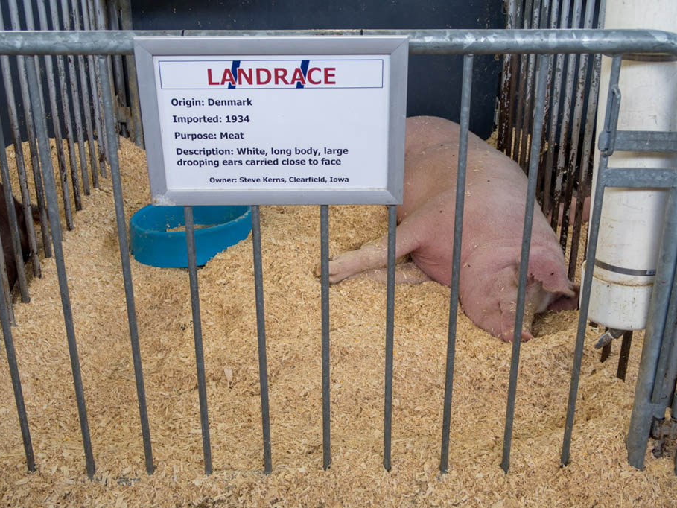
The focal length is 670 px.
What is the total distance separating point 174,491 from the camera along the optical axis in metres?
2.10

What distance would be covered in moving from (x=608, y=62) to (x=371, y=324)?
1628 mm

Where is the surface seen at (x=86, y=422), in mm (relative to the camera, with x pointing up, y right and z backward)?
(-530, -791, -2087)

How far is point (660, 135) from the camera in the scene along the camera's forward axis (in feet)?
5.92

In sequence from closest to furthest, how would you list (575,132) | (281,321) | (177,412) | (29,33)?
(29,33) < (177,412) < (281,321) < (575,132)

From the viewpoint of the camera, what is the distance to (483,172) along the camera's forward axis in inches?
163

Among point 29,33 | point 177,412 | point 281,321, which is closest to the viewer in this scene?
point 29,33

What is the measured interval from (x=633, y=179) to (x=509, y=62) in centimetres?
315

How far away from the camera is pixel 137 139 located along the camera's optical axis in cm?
487

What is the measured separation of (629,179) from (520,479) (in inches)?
38.5

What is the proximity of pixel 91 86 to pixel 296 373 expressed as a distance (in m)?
2.48

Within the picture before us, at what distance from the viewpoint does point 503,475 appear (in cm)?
212

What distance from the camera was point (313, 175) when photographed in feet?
6.06

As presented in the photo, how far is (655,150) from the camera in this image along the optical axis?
5.95 feet

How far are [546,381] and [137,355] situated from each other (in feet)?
5.26

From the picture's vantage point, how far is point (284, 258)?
3708 millimetres

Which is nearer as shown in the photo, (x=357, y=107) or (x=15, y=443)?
(x=357, y=107)

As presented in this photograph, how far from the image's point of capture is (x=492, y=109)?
522cm

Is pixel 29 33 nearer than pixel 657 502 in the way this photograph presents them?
Yes

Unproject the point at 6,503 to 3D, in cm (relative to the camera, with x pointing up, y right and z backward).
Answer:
(-77, -103, -206)

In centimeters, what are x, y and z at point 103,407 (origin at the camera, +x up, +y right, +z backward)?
(-60, -92, -258)

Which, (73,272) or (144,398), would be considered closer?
(144,398)

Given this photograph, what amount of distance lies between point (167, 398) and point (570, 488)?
58.9 inches
